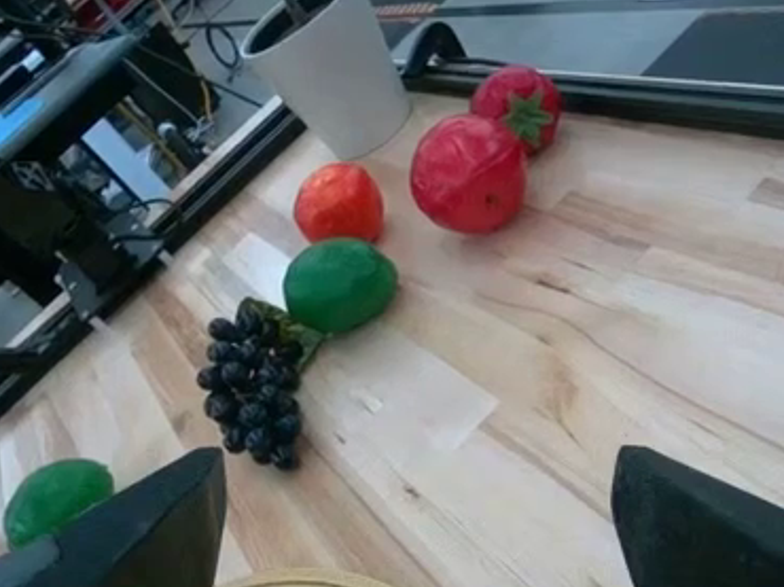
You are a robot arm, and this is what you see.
The width across the big red fruit seen at (469, 151) works out to 0.08 meters.
Between the red strawberry-like fruit seen at (515, 98) and the big red fruit seen at (469, 151), the distance is 0.07 meters.
